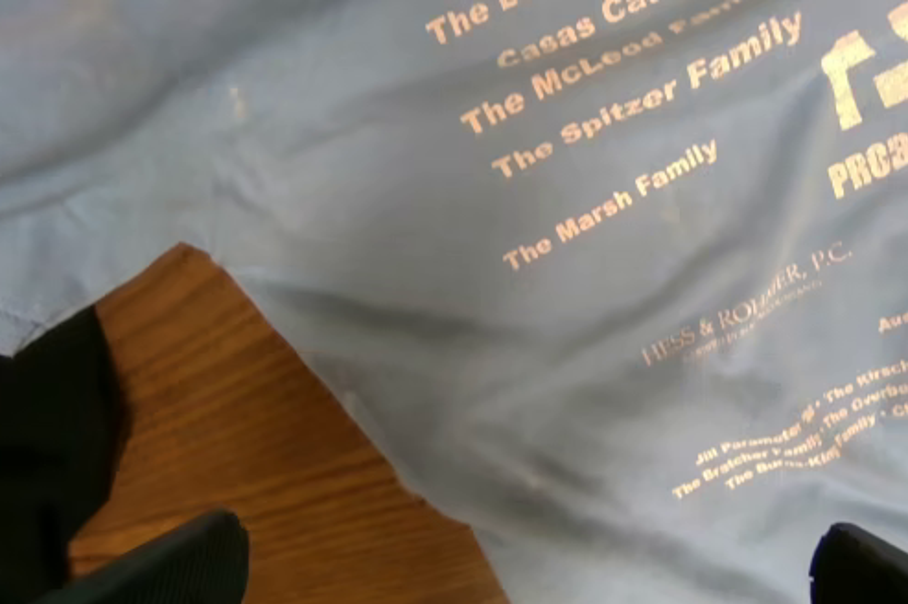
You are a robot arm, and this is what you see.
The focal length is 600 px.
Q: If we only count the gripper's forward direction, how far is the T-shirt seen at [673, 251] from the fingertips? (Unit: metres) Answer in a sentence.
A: Along the tool axis, the T-shirt seen at [673, 251] sits beyond the tool tip by 0.148m.
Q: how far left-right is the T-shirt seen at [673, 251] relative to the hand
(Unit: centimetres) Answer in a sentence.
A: With respect to the gripper tips, the lateral displacement of the T-shirt seen at [673, 251] is 5.3cm right.
